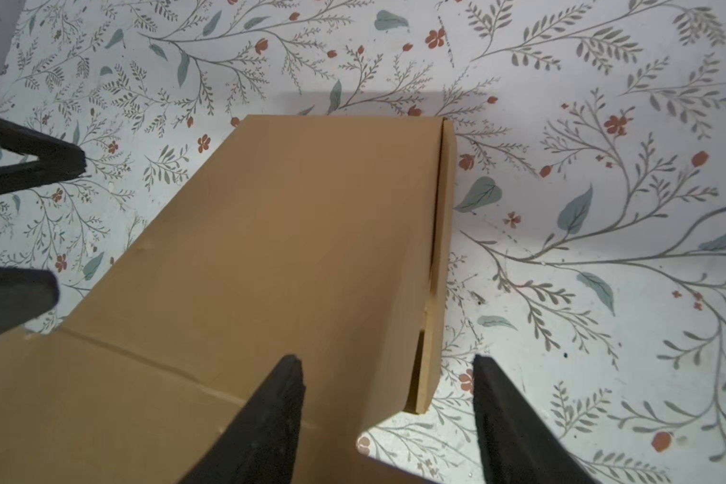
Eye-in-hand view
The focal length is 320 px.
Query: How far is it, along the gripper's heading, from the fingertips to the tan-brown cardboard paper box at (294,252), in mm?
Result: 59 millimeters
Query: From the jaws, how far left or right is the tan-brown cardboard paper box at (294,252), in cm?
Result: Left: 4.5 centimeters
